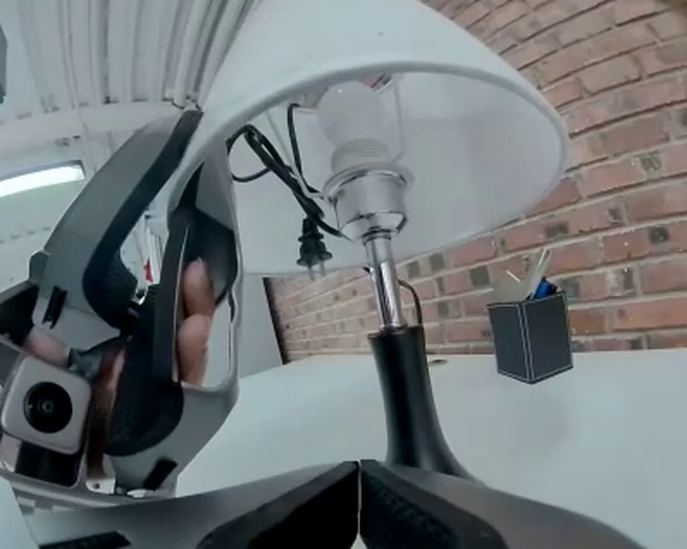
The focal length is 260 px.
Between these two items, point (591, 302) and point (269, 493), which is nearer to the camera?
point (269, 493)

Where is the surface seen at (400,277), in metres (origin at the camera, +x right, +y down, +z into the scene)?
(0.158, 0.007, 0.721)

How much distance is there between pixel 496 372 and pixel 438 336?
25.1cm

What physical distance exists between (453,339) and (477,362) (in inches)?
4.97

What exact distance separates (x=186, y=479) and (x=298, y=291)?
39.56 inches

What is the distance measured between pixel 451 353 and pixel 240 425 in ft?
1.673

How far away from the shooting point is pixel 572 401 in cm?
21.2

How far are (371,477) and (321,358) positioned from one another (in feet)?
3.134

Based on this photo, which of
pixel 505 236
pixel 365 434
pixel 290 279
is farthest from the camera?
pixel 290 279

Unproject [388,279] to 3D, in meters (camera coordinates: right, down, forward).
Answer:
(0.026, 0.003, 0.150)

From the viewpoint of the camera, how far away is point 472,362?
0.474 m

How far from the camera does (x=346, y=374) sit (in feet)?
2.102

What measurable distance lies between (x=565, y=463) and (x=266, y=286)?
1536 mm

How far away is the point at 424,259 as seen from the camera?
2.133 ft

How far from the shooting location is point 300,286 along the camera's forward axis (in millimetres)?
1208

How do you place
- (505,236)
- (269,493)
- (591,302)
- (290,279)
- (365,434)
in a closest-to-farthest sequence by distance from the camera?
(269,493) < (365,434) < (591,302) < (505,236) < (290,279)

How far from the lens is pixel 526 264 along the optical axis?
44.9 cm

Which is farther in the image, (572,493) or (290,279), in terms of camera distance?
(290,279)

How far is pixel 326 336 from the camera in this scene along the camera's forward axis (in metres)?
1.076

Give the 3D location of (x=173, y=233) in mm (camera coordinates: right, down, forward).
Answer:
(-62, -17, 89)

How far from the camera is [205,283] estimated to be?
95 millimetres

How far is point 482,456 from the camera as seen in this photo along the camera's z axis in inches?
7.08

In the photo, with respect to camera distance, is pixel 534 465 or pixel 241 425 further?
pixel 241 425
